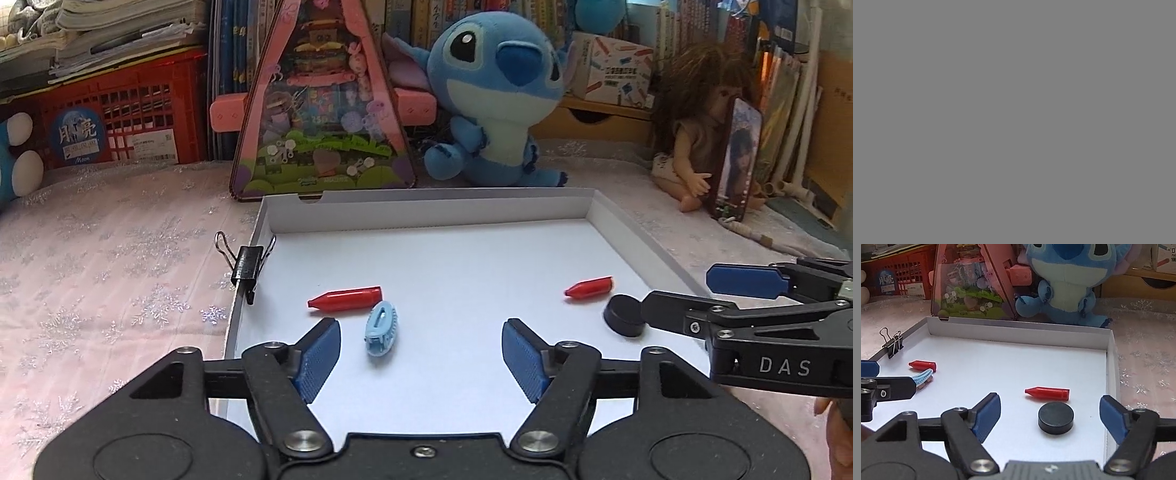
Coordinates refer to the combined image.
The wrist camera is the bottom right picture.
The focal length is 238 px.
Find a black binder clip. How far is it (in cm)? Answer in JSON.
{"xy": [893, 342], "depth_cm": 28.0}
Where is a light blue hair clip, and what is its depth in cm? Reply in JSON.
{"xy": [923, 378], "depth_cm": 24.7}
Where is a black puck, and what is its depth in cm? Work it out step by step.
Location: (1056, 418)
Opposite edges: (1038, 418), (1073, 418)
Span in pixels = 1073 - 1038 = 35 px
Actual span ~ 3.2 cm
Distance = focal length * actual span / span in pixels = 238 * 3.2 / 35 = 21.8 cm
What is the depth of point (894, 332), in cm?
37.2
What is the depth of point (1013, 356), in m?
0.309
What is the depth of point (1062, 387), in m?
0.255
